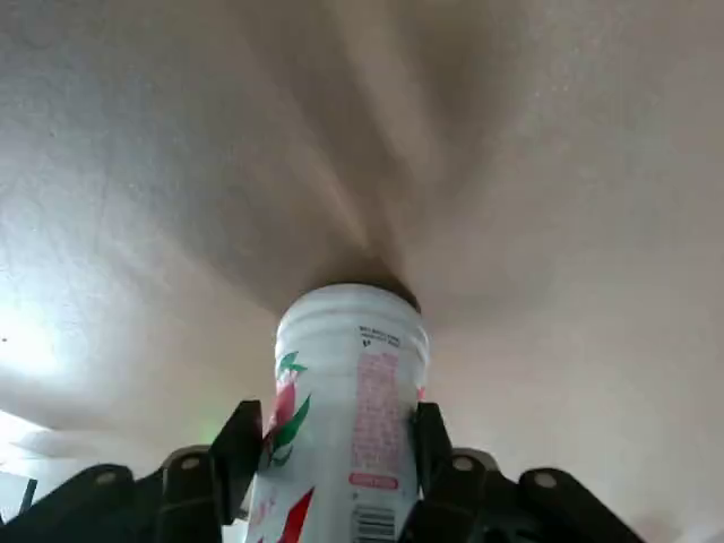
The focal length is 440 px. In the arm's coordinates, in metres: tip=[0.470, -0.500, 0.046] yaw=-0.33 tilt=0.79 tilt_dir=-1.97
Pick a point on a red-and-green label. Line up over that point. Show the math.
Red-and-green label: pixel (359, 420)
Going straight down, the gripper lands at: (353, 298)
Error right in the image ≈ 0.008 m
Error up in the image ≈ 0.021 m (measured in the arm's xy plane; from this camera angle, the point appears below the landing spot)
Image right, in the arm's axes = (cos(yaw), sin(yaw)) = (cos(-0.33), sin(-0.33)) = (0.946, -0.324)
Image up, in the arm's axes = (-sin(yaw), cos(yaw)) = (0.324, 0.946)
Move = error right × image right + error up × image up = 0.008 × (0.946, -0.324) + 0.021 × (0.324, 0.946) = (0.014, 0.017) m
Goal = tip + move = (0.470, -0.500) + (0.014, 0.017) = (0.484, -0.483) m
Distance to move = √(0.014² + 0.017²) = 0.022 m
Lined up already (within 0.02 m)? 0.022 ≥ 0.02, so no
